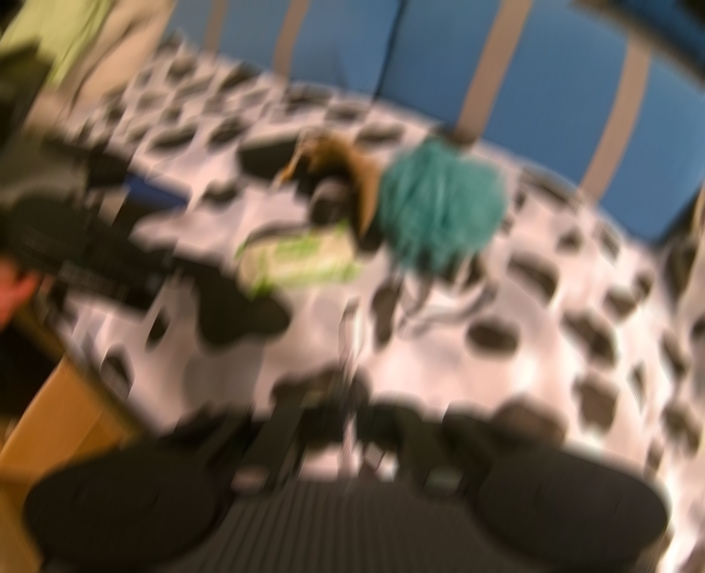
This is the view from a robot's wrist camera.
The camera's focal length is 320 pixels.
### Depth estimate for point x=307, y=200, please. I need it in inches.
It's 14.5 inches away.

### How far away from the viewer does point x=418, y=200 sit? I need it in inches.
10.6 inches, roughly.

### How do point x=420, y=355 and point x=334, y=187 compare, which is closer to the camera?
point x=420, y=355

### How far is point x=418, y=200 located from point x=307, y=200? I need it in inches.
roughly 5.9 inches

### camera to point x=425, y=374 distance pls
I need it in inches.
Estimated at 9.9 inches.

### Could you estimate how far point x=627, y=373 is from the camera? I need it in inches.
The camera is 9.9 inches from point x=627, y=373.

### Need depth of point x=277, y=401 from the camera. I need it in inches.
I'd estimate 9.3 inches.

